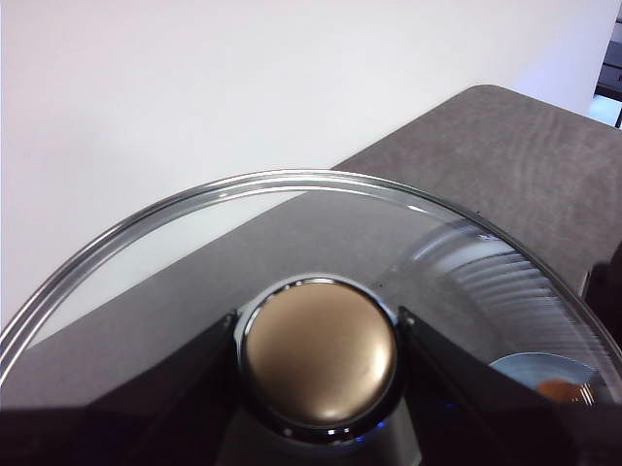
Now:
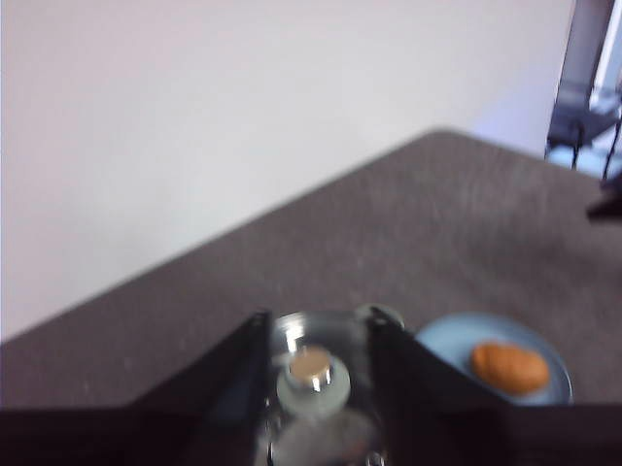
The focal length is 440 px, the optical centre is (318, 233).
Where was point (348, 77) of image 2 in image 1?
[381, 30]
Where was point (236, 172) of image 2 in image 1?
[249, 151]
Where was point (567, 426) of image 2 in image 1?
on the gripper
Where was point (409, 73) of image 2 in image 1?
[452, 21]
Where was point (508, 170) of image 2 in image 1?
[568, 141]
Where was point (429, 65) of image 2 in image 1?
[475, 10]
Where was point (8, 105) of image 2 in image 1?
out of view
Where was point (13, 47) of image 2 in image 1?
out of view
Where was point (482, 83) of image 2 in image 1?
[534, 28]
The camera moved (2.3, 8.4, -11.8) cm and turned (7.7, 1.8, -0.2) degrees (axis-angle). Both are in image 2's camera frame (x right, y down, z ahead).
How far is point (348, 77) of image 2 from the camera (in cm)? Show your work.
Same point in image 1: (381, 30)
Lens distortion: small
With the camera's turn undone = (381, 30) rotated by (-7.7, -1.8, 0.2) degrees = (365, 99)
Shift in y = 99 - 77 = 22 px
Pixels from centre = 99 - 233 = -134 px
Depth = (focal length * move down - pixels from centre * move ahead) / shift = (440 * 8.4 - (-134) * (-11.8)) / 22 = (3696 - 1581.2) / 22 = 2114.8 / 22 = 96.1 cm
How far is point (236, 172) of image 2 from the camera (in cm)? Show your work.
Same point in image 1: (249, 151)
Lens distortion: small
With the camera's turn undone = (249, 151) rotated by (-7.7, -1.8, 0.2) degrees = (236, 211)
Shift in y = 211 - 172 = 39 px
Pixels from centre = 211 - 233 = -22 px
Depth = (focal length * move down - pixels from centre * move ahead) / shift = (440 * 8.4 - (-22) * (-11.8)) / 39 = (3696 - 259.6) / 39 = 3436.4 / 39 = 88.1 cm
